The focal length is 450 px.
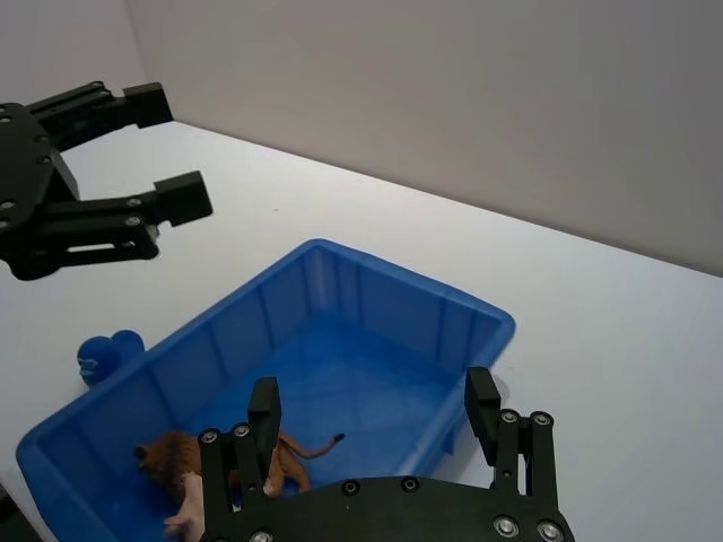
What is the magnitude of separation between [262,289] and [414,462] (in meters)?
0.168

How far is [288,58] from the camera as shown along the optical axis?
592mm

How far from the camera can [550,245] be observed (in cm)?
46.6

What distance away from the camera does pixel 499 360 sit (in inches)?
13.90

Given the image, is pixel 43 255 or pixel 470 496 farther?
pixel 43 255

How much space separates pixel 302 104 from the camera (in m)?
0.621

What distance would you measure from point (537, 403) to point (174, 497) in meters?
0.246

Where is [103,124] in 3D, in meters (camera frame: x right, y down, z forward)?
(-0.123, -0.071, 0.212)

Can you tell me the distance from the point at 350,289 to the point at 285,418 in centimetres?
11.2

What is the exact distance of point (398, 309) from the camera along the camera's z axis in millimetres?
345

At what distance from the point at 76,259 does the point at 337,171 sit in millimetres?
477

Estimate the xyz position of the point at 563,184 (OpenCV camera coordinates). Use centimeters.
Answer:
(21.6, -9.2, 47.0)

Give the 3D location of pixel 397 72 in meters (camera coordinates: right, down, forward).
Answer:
(0.043, -0.230, 0.512)

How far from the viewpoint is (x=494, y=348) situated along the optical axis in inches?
10.70

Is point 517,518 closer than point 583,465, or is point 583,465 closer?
point 517,518

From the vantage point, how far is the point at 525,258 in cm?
45.4

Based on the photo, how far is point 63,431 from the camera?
0.774ft

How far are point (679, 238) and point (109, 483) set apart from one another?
518 millimetres

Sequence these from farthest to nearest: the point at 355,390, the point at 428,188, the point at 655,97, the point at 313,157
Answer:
1. the point at 313,157
2. the point at 428,188
3. the point at 655,97
4. the point at 355,390

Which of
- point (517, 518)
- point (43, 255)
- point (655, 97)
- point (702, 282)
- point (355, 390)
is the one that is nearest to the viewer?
point (517, 518)

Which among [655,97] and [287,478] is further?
[655,97]

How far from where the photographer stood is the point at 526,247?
46.7 centimetres

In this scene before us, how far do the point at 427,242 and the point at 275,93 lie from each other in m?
0.338
